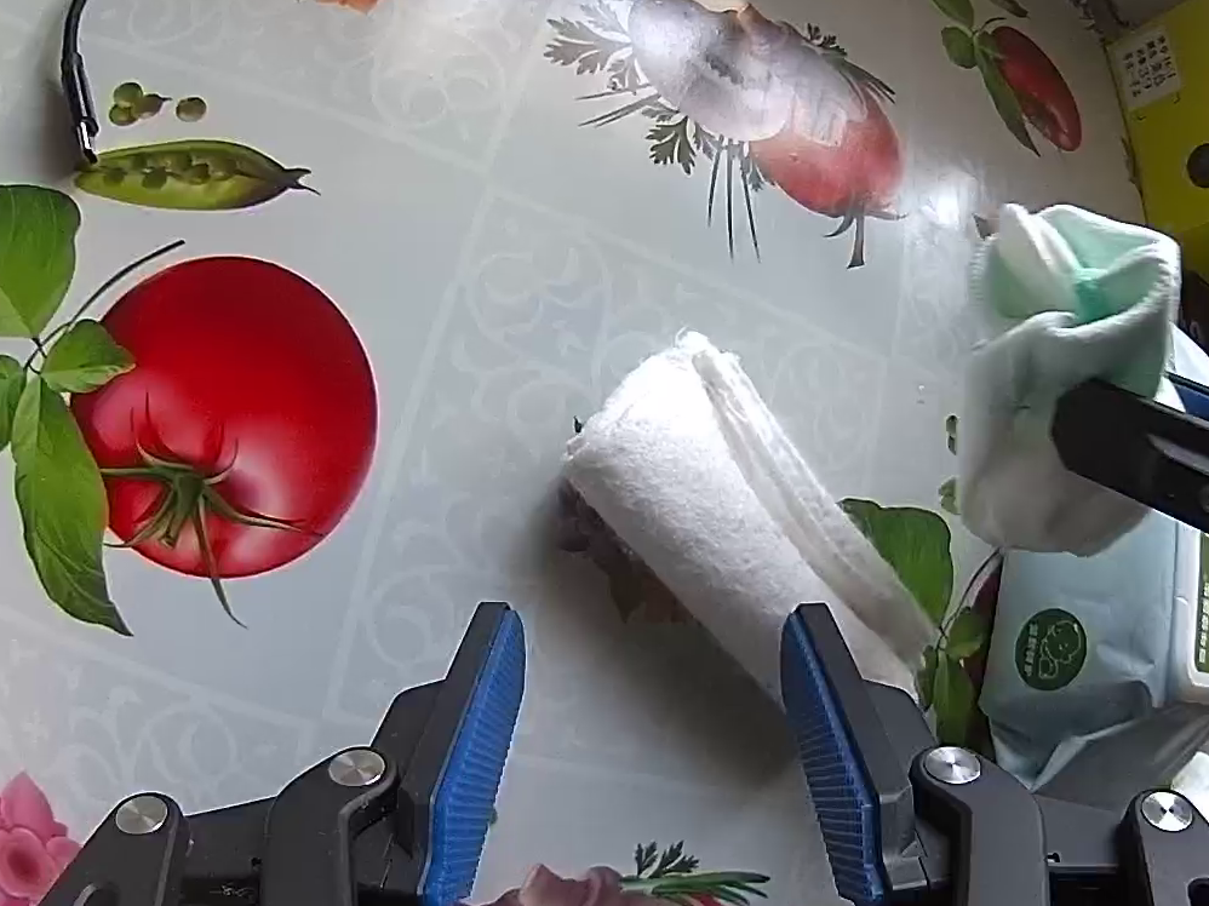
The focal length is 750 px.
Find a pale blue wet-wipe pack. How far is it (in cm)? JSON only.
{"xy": [1118, 652], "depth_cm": 17.0}
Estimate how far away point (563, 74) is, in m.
0.182
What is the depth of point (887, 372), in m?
0.212
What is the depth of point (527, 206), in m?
0.172
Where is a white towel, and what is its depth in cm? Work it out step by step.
Position in the image: (687, 466)
Endpoints: (687, 608), (822, 486)
Apparent span = √((822 - 687)² + (608 - 486)²) = 182 px
Physical span ≈ 4.0 cm
Depth = focal length × physical span / apparent span = 750 × 4.0 / 182 = 16.5 cm
